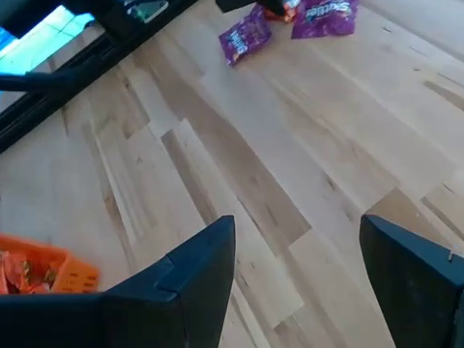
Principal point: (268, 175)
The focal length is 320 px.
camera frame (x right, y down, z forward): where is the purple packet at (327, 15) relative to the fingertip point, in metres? (0.055, -0.222, 0.287)
